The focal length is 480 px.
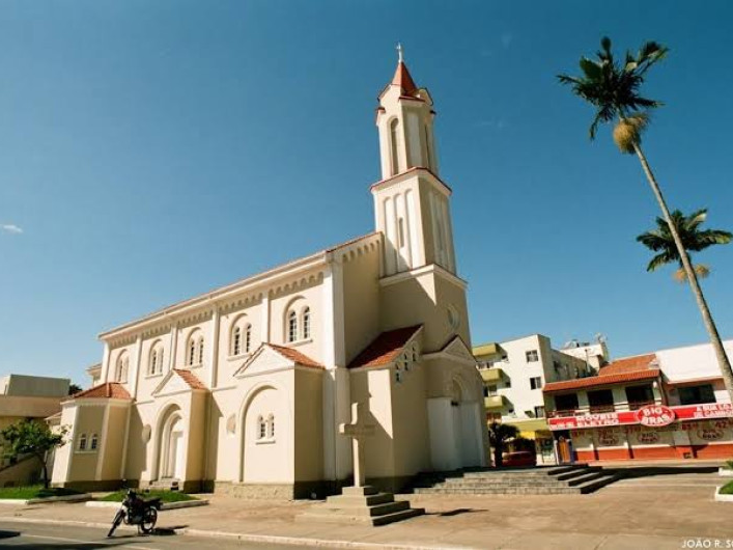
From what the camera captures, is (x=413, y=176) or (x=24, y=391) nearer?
(x=413, y=176)

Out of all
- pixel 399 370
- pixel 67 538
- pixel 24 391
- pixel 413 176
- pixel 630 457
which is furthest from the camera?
pixel 24 391

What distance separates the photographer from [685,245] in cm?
2397

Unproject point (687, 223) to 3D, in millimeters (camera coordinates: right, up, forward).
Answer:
(15446, 2461, 23802)

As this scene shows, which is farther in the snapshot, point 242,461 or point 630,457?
point 630,457

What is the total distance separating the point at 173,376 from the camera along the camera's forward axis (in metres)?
26.4

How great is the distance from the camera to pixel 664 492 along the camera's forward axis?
1557 centimetres

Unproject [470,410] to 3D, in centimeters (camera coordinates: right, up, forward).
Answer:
(493, -647, 2326)

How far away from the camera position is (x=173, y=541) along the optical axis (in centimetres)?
1157

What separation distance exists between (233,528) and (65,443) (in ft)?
66.3

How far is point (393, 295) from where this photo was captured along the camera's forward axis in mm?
24309

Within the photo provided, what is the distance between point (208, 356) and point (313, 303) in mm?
8084

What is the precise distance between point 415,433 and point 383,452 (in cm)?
187

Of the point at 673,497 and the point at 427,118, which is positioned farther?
the point at 427,118

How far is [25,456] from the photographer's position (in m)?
33.1

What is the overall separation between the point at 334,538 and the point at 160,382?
66.8ft

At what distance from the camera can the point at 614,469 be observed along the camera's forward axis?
22.2 metres

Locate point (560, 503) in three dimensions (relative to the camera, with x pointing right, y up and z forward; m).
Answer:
(5.63, -6.66, 14.27)

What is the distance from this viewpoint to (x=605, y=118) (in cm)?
2218

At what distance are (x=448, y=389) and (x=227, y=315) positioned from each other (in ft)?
42.1

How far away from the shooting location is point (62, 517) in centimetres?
1717

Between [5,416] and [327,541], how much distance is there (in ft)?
146

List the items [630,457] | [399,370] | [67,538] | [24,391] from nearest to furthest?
[67,538], [399,370], [630,457], [24,391]
